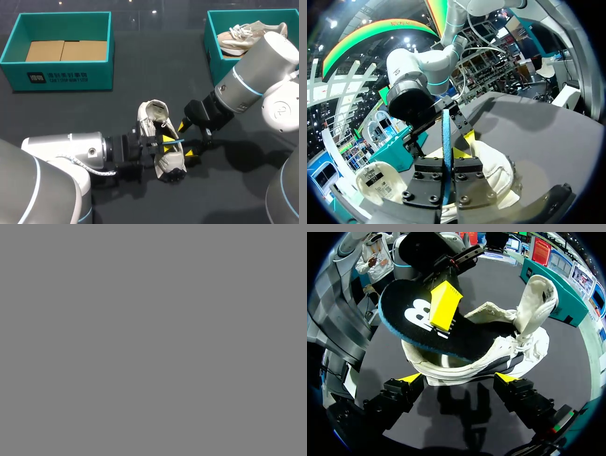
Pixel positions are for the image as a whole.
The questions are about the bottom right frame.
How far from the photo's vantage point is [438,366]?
114mm

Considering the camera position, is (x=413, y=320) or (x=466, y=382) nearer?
(x=413, y=320)

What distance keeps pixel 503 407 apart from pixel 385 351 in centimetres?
31.4

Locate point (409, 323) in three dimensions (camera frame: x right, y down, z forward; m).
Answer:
(-0.033, -0.011, 0.061)

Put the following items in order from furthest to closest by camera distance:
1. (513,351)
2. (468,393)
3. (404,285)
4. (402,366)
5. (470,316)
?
(402,366) → (468,393) → (470,316) → (513,351) → (404,285)

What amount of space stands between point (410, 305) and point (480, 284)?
1.235 feet

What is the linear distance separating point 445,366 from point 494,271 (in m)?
0.581

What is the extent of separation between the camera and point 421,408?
0.149 m

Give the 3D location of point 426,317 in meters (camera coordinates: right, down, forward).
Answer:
(-0.025, -0.017, 0.075)

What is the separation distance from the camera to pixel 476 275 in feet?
1.356

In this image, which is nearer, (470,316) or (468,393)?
(470,316)

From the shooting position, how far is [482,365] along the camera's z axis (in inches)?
4.03

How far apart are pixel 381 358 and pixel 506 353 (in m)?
0.288

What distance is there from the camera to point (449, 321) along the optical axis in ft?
0.276

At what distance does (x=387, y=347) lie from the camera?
226mm

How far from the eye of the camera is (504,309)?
27.2cm

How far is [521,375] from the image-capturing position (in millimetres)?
156
